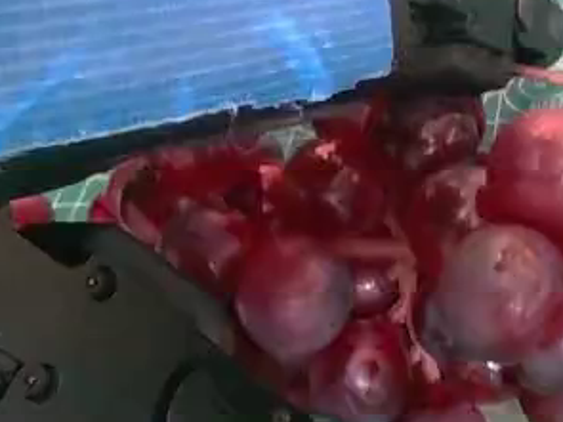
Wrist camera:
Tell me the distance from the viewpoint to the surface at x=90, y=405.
3.4in

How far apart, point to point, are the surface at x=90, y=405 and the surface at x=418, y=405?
1.9in

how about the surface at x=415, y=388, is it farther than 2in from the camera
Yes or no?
yes

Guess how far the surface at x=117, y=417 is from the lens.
3.5in

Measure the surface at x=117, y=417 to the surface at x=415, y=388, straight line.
1.7in

